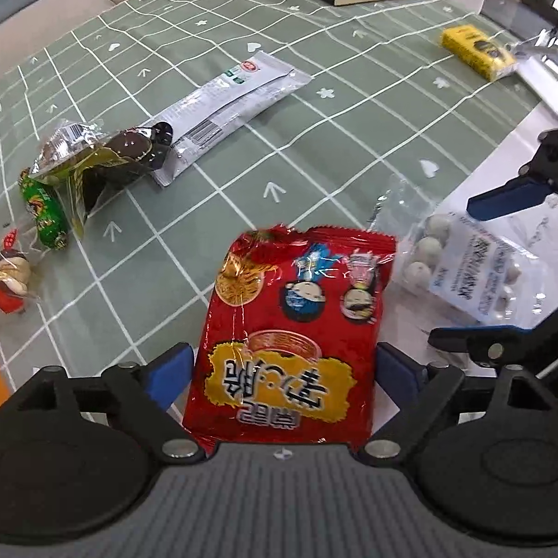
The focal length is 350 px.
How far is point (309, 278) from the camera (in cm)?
14.6
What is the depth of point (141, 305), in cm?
18.3
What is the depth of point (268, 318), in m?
0.141
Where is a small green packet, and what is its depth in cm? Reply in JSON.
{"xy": [46, 217], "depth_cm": 18.7}
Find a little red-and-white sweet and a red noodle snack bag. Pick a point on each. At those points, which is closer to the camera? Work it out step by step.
Little red-and-white sweet: pixel (9, 276), depth ~ 16.5 cm
Red noodle snack bag: pixel (294, 328), depth ~ 13.9 cm
Depths: 13.9 < 16.5
Closer to the camera: red noodle snack bag
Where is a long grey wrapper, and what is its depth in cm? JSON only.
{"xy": [231, 100], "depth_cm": 22.8}
